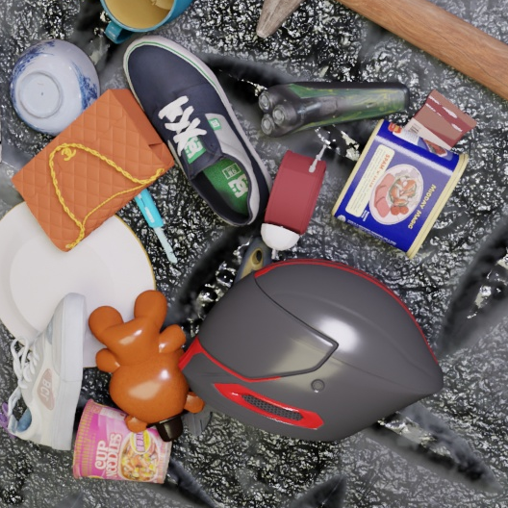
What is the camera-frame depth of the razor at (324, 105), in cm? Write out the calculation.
Edge pixels: (261, 118), (408, 91)
Real span across the view ≈ 15.2 cm
Span in the image = √((408 - 261)² + (118 - 91)²) = 149 px
Focal length ≈ 880 px
Distance = focal length × real span / span in the image = 880 × 15.2 / 149 = 89.8 cm
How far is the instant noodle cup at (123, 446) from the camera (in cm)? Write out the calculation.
Edge pixels: (73, 444), (171, 444)
Real span across the view ≈ 12.0 cm
Span in the image = 171 - 73 = 98 px
Distance = focal length × real span / span in the image = 880 × 12.0 / 98 = 107.8 cm
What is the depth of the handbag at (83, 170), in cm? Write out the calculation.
Edge pixels: (33, 214), (149, 120)
Real span across the view ≈ 16.9 cm
Span in the image = √((149 - 33)² + (214 - 120)²) = 149 px
Distance = focal length × real span / span in the image = 880 × 16.9 / 149 = 99.8 cm
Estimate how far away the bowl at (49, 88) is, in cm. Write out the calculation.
Edge pixels: (18, 116), (84, 52)
Real span across the view ≈ 10.5 cm
Span in the image = √((84 - 18)² + (116 - 52)²) = 92 px
Distance = focal length × real span / span in the image = 880 × 10.5 / 92 = 100.4 cm
